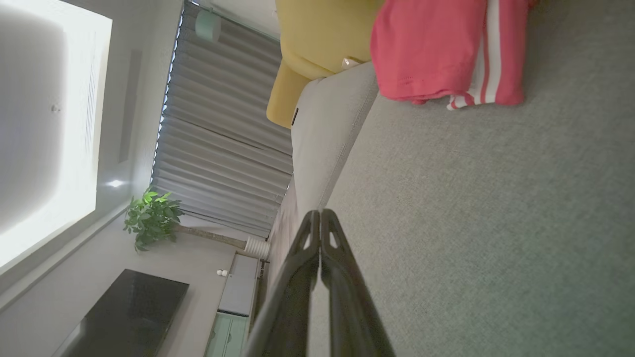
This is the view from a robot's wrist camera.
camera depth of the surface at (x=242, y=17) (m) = 2.70
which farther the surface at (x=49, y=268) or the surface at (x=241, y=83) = surface at (x=241, y=83)
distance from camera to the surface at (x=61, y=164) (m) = 2.37
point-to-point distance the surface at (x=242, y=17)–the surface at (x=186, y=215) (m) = 3.04
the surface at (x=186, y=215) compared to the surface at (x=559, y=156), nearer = surface at (x=559, y=156)
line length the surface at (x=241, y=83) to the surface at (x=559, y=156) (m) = 3.91
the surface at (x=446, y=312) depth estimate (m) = 0.16
